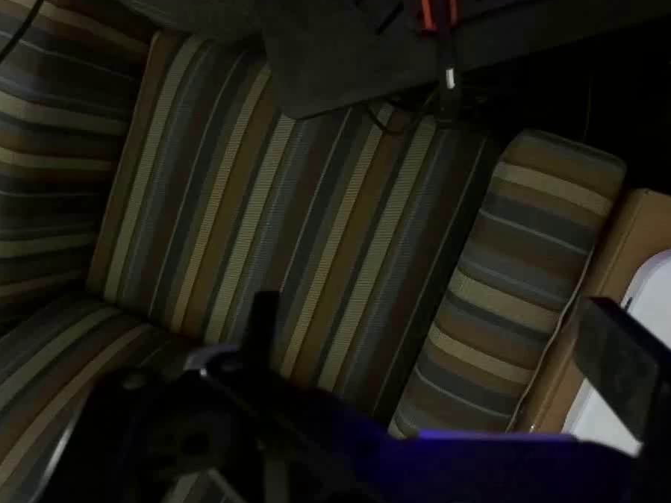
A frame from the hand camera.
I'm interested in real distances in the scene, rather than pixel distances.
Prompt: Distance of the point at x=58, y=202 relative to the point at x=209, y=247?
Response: 241 millimetres.

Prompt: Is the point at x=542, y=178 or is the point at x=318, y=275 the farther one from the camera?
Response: The point at x=318, y=275.

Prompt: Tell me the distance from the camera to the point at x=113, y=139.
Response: 912 millimetres.

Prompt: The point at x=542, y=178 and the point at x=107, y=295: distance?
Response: 739 millimetres.

